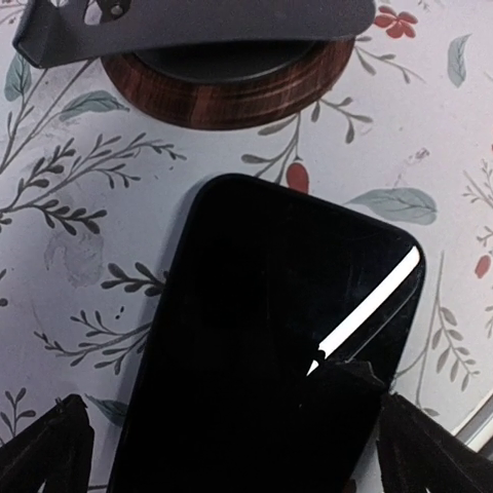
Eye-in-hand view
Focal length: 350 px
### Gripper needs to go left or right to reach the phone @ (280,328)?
Right, as far as I can tell.

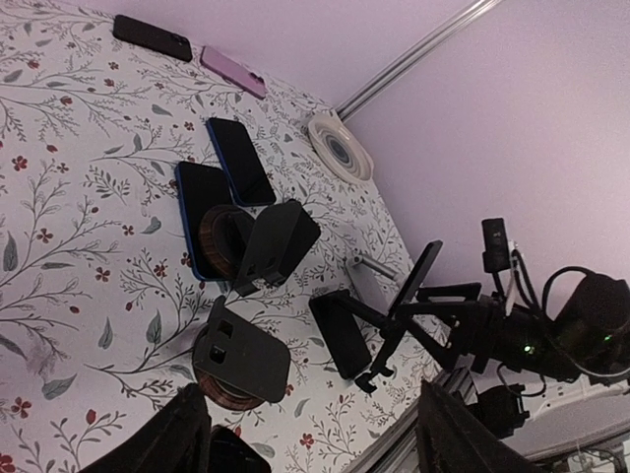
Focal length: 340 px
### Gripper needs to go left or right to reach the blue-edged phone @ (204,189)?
Left, as far as I can tell.

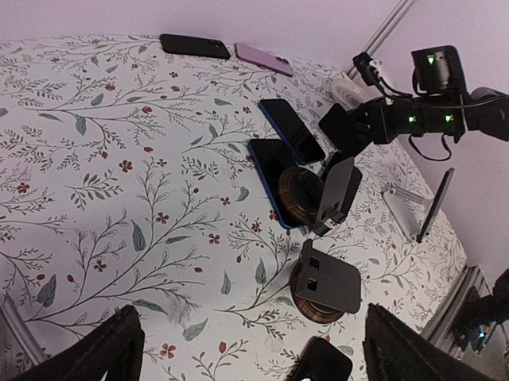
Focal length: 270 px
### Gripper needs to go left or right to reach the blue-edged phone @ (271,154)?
Right, as far as I can tell.

